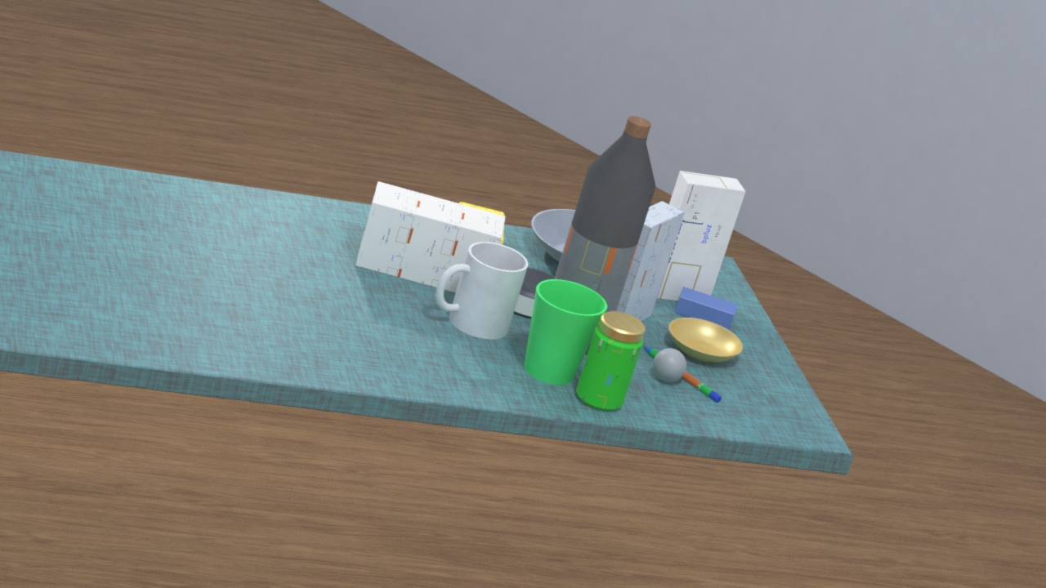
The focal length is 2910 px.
> Which of the point at (226, 92) and the block at (705, 307) is at the front, depth-wise?
the block at (705, 307)
> Depth-wise, how much farther is the point at (757, 63) than the box at (422, 235)? No need to be exact.
approximately 2.5 meters
> What distance is the point at (486, 320) from the camera at? No need to be exact.
approximately 3.7 meters
> Let me know the depth of the bowl at (704, 340). No need to be exact.
approximately 3.8 meters
> Say the depth of the bottle at (610, 216). No need to be exact.
approximately 3.6 meters
> How far back from the lens is the point at (592, 343)? No need to be exact.
approximately 3.6 meters
> How far is the block at (705, 307) away from the box at (422, 235)? No need to be exact.
approximately 0.4 meters
> What is the distance between the bottle at (610, 216) and the bowl at (704, 340), measured point to point? No need to be exact.
approximately 0.3 meters
